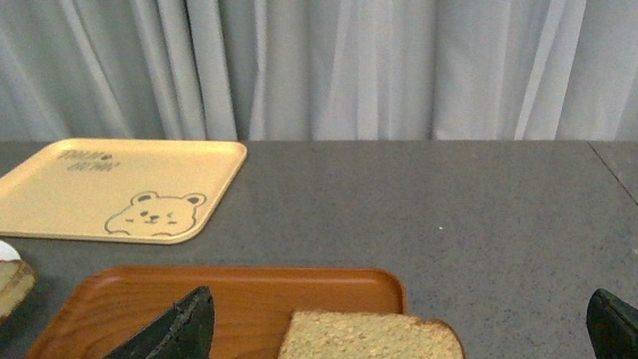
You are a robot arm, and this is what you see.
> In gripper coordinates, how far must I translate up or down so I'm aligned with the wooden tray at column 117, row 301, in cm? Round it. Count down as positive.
22
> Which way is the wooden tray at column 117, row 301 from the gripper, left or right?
left
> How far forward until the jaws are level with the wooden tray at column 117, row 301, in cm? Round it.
24
